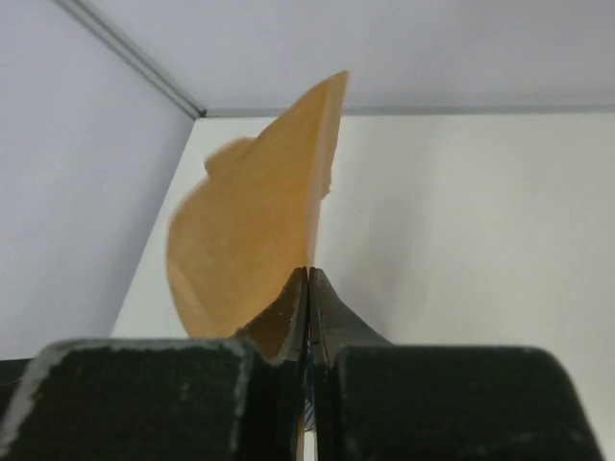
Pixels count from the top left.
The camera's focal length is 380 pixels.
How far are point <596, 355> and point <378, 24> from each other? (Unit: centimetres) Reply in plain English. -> The direct distance between point <596, 355> and point <378, 24> works out to 46.5 centimeters.
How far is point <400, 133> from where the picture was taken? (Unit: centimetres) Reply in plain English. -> Looking through the camera, point <400, 133> is about 60.0 centimeters away.
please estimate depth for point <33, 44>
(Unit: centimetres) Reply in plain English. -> Point <33, 44> lies at roughly 59.1 centimeters from the camera.
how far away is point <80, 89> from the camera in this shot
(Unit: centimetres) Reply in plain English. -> From the lens, point <80, 89> is about 66.0 centimeters away.
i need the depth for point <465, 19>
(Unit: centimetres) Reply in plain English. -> From the look of it, point <465, 19> is 43.0 centimeters from the camera.
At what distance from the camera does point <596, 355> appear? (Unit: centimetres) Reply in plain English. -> Looking through the camera, point <596, 355> is about 40.7 centimeters away.
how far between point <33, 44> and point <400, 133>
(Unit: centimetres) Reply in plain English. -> The distance from point <33, 44> to point <400, 133> is 60.1 centimeters.
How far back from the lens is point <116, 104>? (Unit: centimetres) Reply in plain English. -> Point <116, 104> is at a depth of 72.1 centimeters.
